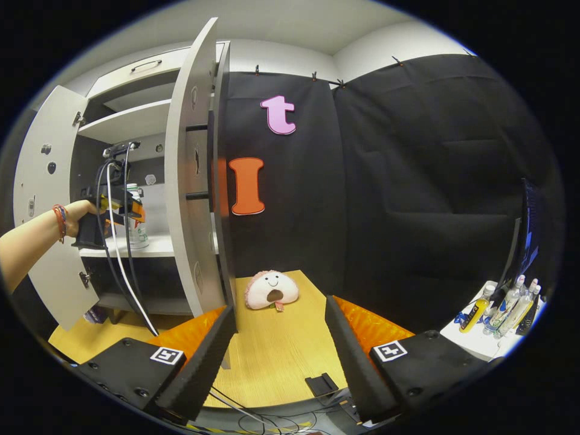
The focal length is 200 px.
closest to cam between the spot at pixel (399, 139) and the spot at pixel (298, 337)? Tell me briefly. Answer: Looks like the spot at pixel (298, 337).
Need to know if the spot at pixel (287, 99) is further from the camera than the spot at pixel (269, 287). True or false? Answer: True.
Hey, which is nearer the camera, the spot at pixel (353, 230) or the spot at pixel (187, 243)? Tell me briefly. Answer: That's the spot at pixel (187, 243).
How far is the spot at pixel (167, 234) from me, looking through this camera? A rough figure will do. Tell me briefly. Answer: About 63 centimeters from the camera.
